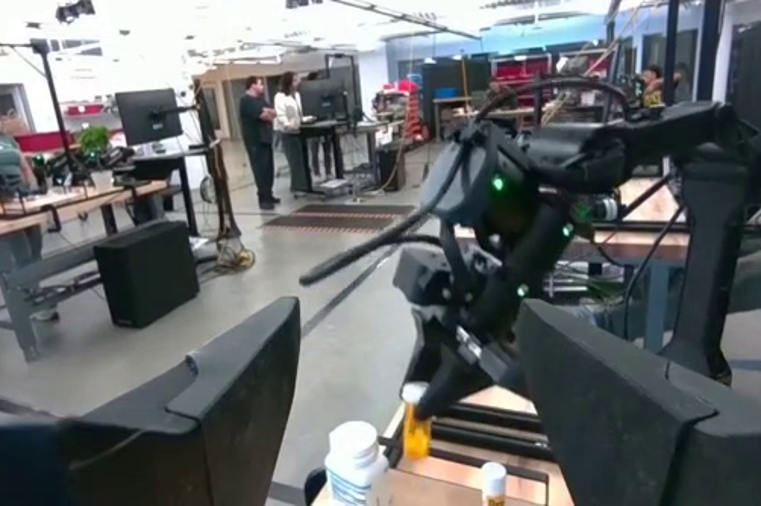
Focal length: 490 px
Pulled directly away from the camera, would the white cap located at <494, 470> lead the way ahead of the dark monitor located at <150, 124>?
No.
Would light from a torch held at the white cap located at <494, 470> have to travel right or left across the picture to reach the dark monitor?
Left.
Does the dark monitor fail to be farther from the lens than the white-capped bottle located at <357, 462>?
No.
From the camera's view, which side of the white cap located at <494, 470> should you push, right or left, to slide it toward the white-capped bottle located at <357, 462>?
Right.
Between the claim that the white-capped bottle located at <357, 462> is further left than the dark monitor and the claim that the dark monitor is further left than the white-capped bottle located at <357, 462>, which is mistaken, the first claim or the second claim?
The first claim.
Treating the picture as a map oriented with south at the top, which is further south: the dark monitor or the white cap located at <494, 470>?
The dark monitor.
